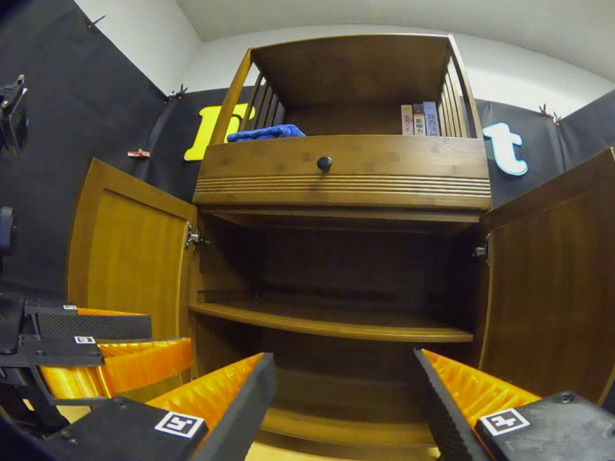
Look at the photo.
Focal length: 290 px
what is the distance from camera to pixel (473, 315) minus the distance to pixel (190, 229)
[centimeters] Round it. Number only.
-11

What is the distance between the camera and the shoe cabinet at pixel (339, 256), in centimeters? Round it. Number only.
74

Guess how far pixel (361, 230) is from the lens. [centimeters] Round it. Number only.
69

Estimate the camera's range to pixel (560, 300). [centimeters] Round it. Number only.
19

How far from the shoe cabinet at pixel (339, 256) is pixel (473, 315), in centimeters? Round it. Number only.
40

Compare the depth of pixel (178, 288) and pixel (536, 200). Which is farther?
pixel (178, 288)

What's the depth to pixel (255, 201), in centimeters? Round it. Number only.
50

